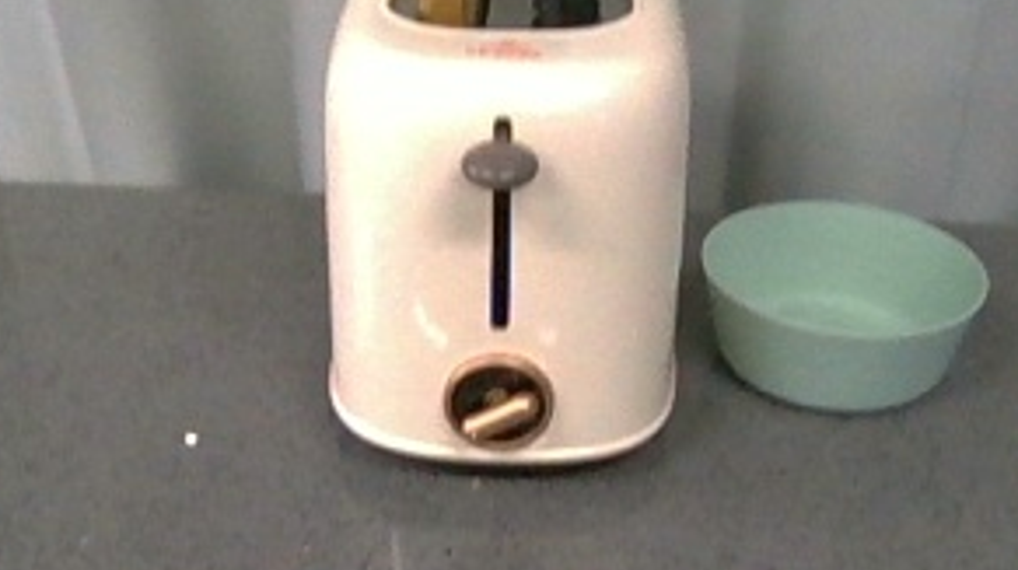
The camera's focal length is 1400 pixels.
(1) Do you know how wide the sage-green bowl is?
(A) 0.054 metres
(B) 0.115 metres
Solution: B
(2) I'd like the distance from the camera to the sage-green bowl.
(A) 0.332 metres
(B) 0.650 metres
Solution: B
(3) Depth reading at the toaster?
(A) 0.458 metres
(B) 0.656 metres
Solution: A
